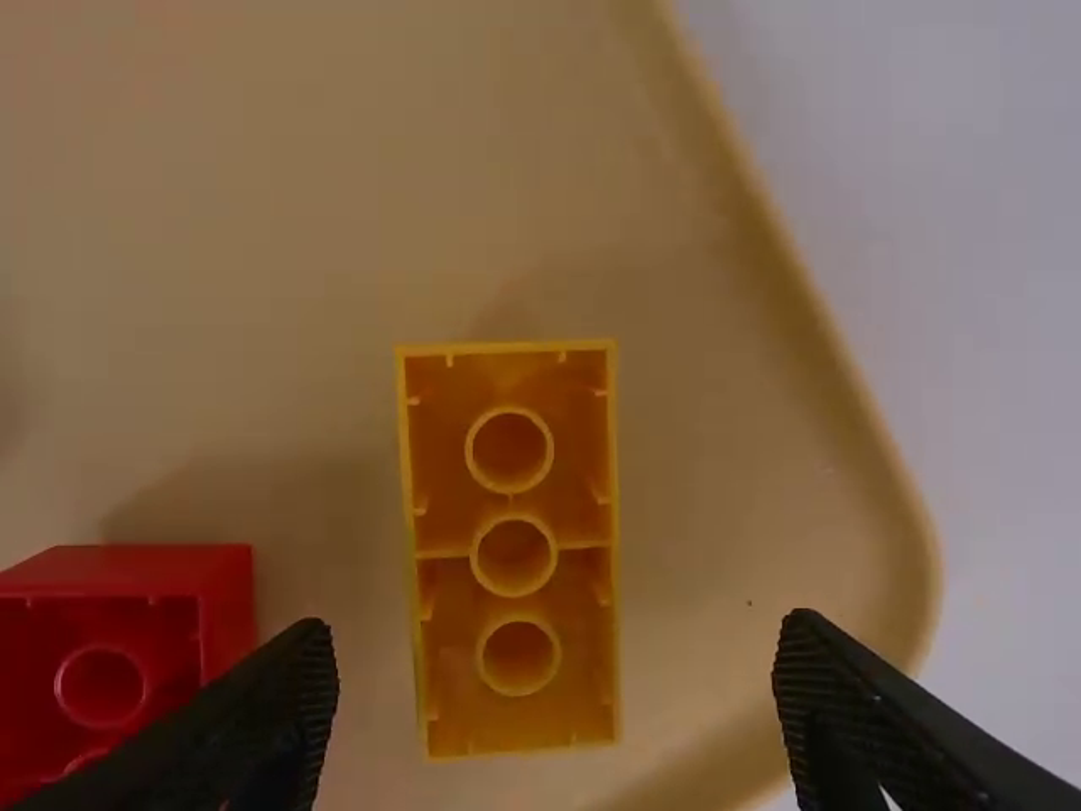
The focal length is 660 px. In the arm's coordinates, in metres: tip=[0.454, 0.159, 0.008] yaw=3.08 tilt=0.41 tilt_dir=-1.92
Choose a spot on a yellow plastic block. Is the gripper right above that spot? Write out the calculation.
Yellow plastic block: pixel (504, 423)
Going straight down, the gripper lands at: (551, 627)
Offset right in the image ≈ -0.007 m
Offset up in the image ≈ 0.033 m
Image right, in the arm's axes = (cos(yaw), sin(yaw)) = (cos(3.08), sin(3.08)) = (-0.998, 0.062)
Image up, in the arm's axes = (-sin(yaw), cos(yaw)) = (-0.062, -0.998)
Move = offset right × image right + offset up × image up = -0.007 × (-0.998, 0.062) + 0.033 × (-0.062, -0.998) = (0.005, -0.033) m
New position = tip + move = (0.454, 0.159) + (0.005, -0.033) = (0.459, 0.126) m
Length of the move = √(0.005² + (-0.033)²) = 0.033 m
Lined up (within 0.02 m)? 0.033 ≥ 0.02, so no
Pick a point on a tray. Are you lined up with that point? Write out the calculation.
Tray: pixel (257, 195)
Going straight down, the gripper lands at: (551, 627)
Offset right in the image ≈ -0.048 m
Offset up in the image ≈ 0.071 m
Image right, in the arm's axes = (cos(yaw), sin(yaw)) = (cos(3.08), sin(3.08)) = (-0.998, 0.062)
Image up, in the arm's axes = (-sin(yaw), cos(yaw)) = (-0.062, -0.998)
Move = offset right × image right + offset up × image up = -0.048 × (-0.998, 0.062) + 0.071 × (-0.062, -0.998) = (0.044, -0.074) m
New position = tip + move = (0.454, 0.159) + (0.044, -0.074) = (0.498, 0.085) m
Length of the move = √(0.044² + (-0.074)²) = 0.086 m
Lined up (within 0.02 m)? 0.086 ≥ 0.02, so no
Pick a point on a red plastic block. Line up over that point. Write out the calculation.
Red plastic block: pixel (114, 632)
Going straight down, the gripper lands at: (551, 627)
Offset right in the image ≈ -0.065 m
Offset up in the image ≈ 0.002 m
Image right, in the arm's axes = (cos(yaw), sin(yaw)) = (cos(3.08), sin(3.08)) = (-0.998, 0.062)
Image up, in the arm's axes = (-sin(yaw), cos(yaw)) = (-0.062, -0.998)
Move = offset right × image right + offset up × image up = -0.065 × (-0.998, 0.062) + 0.002 × (-0.062, -0.998) = (0.065, -0.006) m
New position = tip + move = (0.454, 0.159) + (0.065, -0.006) = (0.519, 0.153) m
Length of the move = √(0.065² + (-0.006)²) = 0.065 m
Already lined up (within 0.02 m)? 0.065 ≥ 0.02, so no
